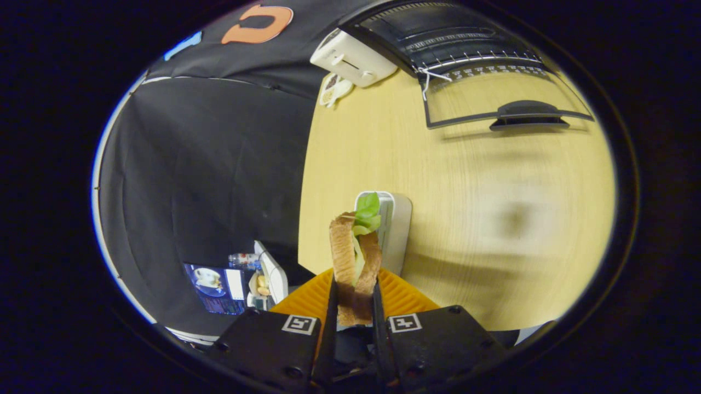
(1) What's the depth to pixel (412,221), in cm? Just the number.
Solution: 24.2
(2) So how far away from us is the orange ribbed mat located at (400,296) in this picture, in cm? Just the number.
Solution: 9.5
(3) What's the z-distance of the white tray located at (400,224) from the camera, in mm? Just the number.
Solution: 222
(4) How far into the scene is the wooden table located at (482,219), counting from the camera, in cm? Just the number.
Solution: 17.2
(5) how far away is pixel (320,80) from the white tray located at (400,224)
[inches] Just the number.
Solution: 32.4
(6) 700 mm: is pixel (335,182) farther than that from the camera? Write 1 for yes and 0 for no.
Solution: 0
